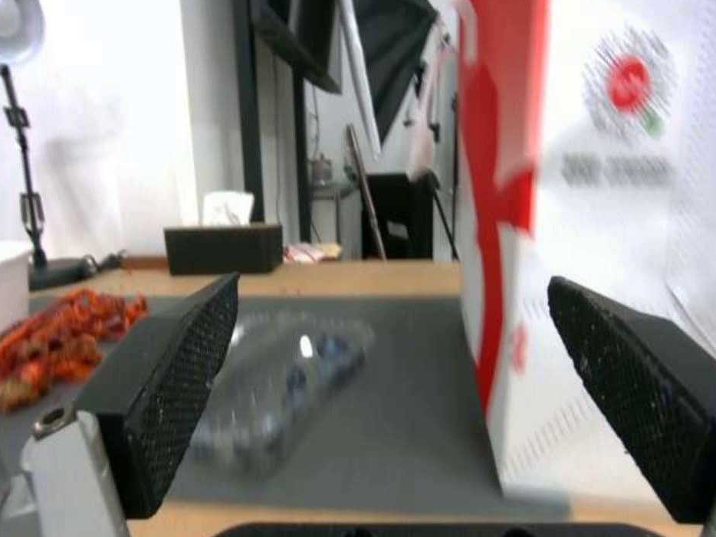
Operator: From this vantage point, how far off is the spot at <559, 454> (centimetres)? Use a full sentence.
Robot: Seen from the camera, the spot at <559, 454> lies at a depth of 23 cm.
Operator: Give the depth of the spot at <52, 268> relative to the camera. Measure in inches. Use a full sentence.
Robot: Measured from the camera, the spot at <52, 268> is 30 in away.
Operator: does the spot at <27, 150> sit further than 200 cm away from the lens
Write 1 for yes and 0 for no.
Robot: 0
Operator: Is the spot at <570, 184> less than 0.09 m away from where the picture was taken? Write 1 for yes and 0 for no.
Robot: 0
